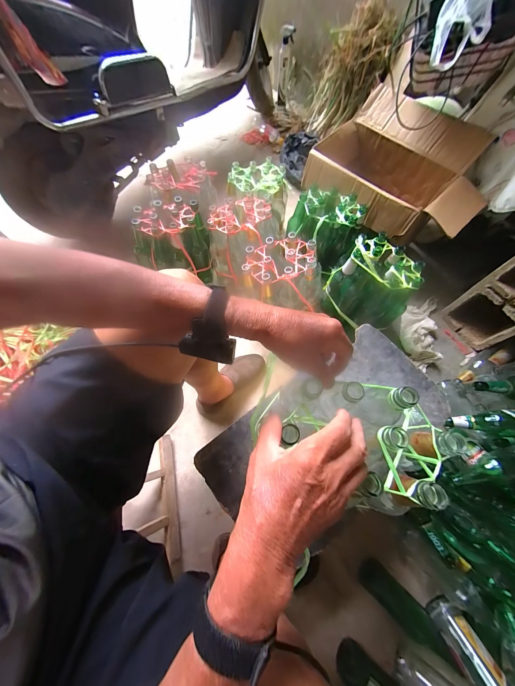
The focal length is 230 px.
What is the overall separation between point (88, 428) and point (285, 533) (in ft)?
0.96

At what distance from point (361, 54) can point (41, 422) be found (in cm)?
178.5

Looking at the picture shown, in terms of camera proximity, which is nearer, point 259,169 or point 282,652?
point 282,652

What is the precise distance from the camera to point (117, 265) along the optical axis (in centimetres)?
22.8

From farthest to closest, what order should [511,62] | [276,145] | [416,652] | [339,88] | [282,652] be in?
[276,145] > [339,88] > [511,62] > [416,652] > [282,652]

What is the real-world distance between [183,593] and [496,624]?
0.75m

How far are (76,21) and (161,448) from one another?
4.098 ft

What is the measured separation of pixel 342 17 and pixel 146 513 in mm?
2303

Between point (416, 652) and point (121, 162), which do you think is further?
point (121, 162)

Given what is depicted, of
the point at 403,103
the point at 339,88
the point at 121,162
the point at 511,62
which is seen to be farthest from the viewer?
the point at 339,88

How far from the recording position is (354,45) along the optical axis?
3.488 feet

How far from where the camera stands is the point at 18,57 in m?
0.63

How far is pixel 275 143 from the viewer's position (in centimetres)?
138.1

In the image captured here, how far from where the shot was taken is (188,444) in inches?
28.50

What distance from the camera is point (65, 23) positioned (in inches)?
26.04

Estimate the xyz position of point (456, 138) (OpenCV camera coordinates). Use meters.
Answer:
(0.663, -0.682, 0.778)

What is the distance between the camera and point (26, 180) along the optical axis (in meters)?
0.79

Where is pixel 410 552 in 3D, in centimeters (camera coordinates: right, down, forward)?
(39.9, 54.6, 60.9)

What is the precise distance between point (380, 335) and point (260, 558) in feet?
1.93

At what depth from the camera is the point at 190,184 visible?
85.2cm

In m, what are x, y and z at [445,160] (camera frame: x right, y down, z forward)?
(0.644, -0.627, 0.800)

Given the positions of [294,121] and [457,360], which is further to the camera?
[294,121]

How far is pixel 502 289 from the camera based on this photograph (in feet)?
2.31
